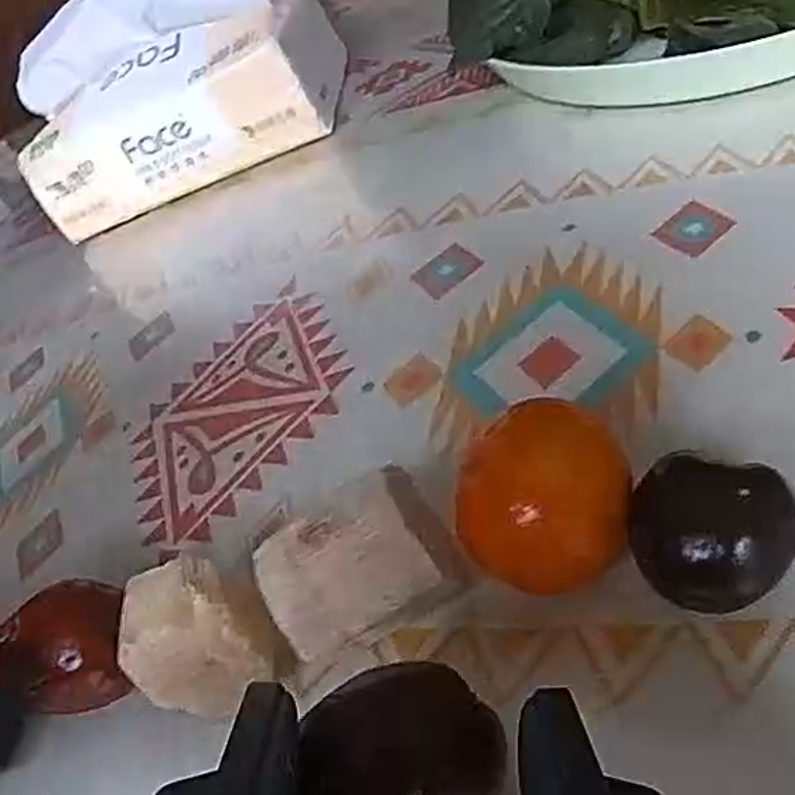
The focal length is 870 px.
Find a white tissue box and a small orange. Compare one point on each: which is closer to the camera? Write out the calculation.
White tissue box: at (197, 106), depth ≈ 32.4 cm
Small orange: at (542, 488), depth ≈ 14.0 cm
Comparison: 14.0 < 32.4
Closer to the camera: small orange
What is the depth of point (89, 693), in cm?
17.4
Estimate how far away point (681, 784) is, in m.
0.13
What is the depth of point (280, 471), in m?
0.21
